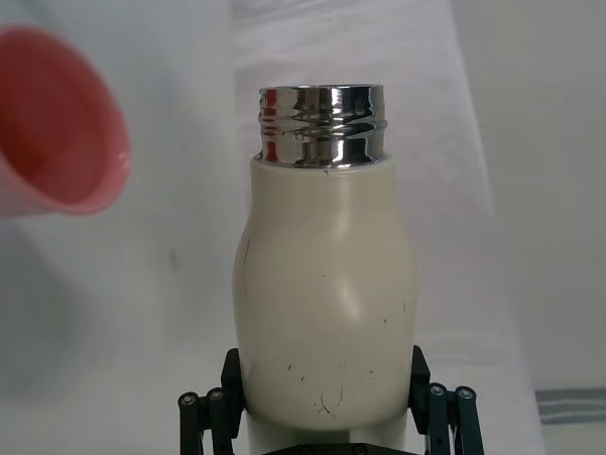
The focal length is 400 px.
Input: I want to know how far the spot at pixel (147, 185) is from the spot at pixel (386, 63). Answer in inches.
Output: ~15.1 in
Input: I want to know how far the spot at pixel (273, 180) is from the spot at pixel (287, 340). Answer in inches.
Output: ~2.0 in
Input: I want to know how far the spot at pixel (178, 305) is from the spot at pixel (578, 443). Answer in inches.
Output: ~25.3 in
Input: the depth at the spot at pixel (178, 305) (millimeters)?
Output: ~335 mm
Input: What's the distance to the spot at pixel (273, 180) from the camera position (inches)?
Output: ~4.7 in
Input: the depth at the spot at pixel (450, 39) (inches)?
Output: ~21.0 in
